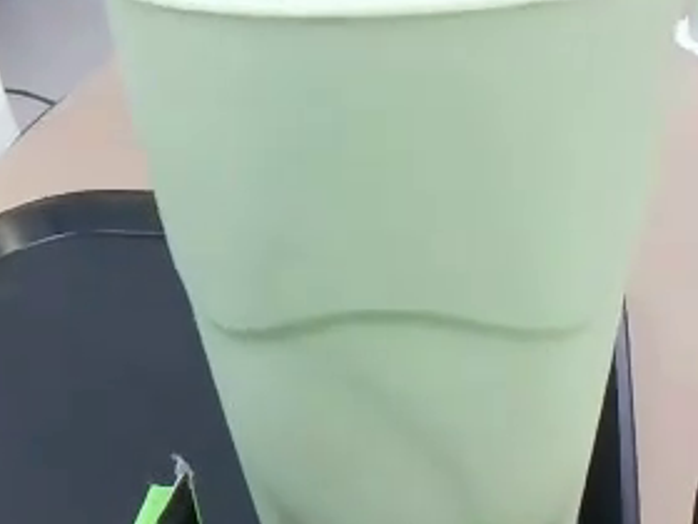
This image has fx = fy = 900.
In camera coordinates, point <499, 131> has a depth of 10.0 cm.
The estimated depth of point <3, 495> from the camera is 24.6 cm.
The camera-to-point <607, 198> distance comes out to 11.6 cm.
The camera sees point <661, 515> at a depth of 22.7 cm.
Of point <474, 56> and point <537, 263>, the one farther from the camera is point <537, 263>.
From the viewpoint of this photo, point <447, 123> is 9.9 cm away.
